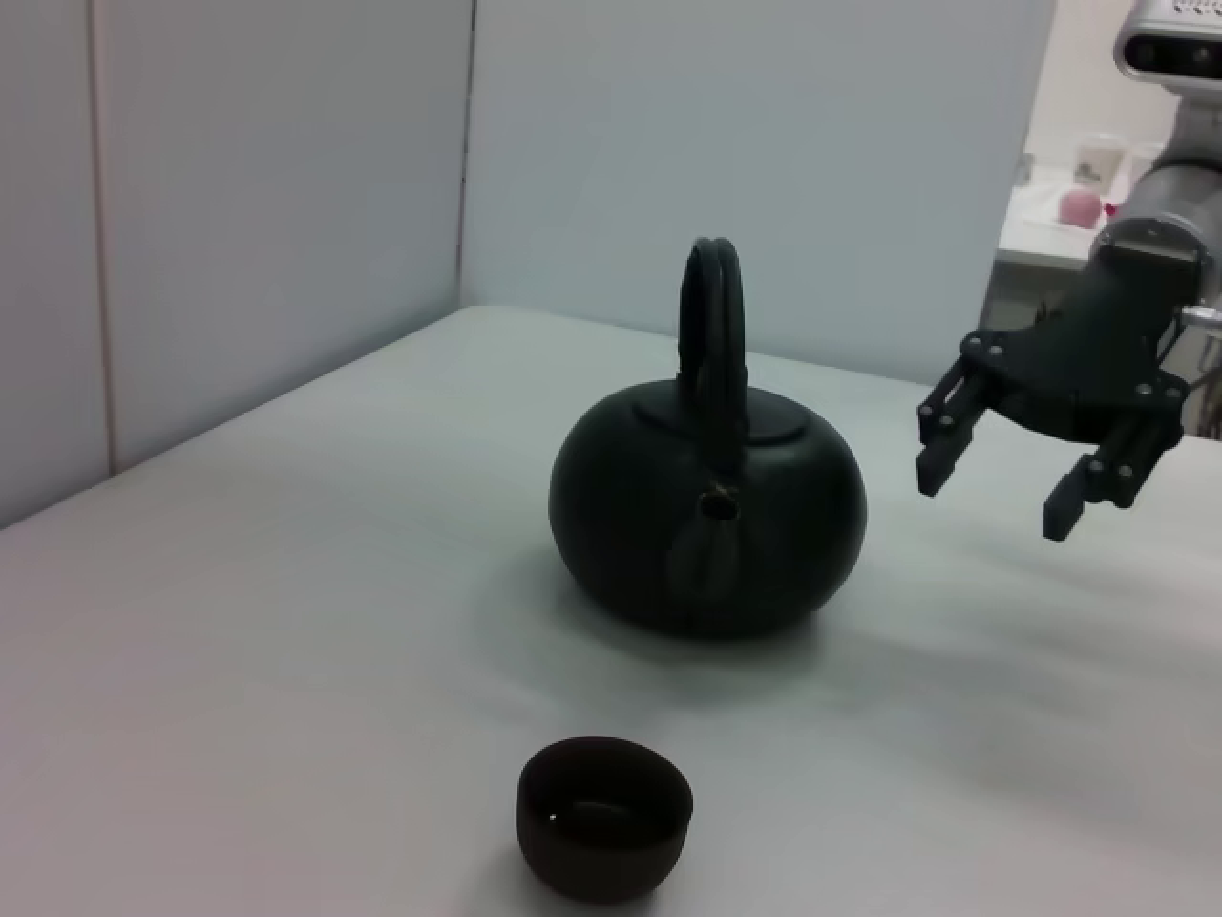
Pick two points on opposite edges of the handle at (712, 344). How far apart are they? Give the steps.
Real span ≈ 8.2 cm
Endpoints: (712, 241), (712, 463)
Span in the image = 463 − 241 = 222 px
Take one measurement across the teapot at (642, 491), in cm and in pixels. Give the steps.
Real span ≈ 11.3 cm
Endpoints: (556, 541), (796, 403)
Span in the image = √((796 − 556)² + (541 − 403)²) = 277 px
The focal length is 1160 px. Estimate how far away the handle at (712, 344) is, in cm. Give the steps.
Distance = focal length × real span / span in the image = 1160 × 8.2 / 222 = 42.8 cm
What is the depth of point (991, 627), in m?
0.514
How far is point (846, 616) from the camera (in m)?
0.511
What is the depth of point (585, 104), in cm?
85.4
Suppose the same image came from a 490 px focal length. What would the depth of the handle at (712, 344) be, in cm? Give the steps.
Distance = focal length × real span / span in the image = 490 × 8.2 / 222 = 18.1 cm
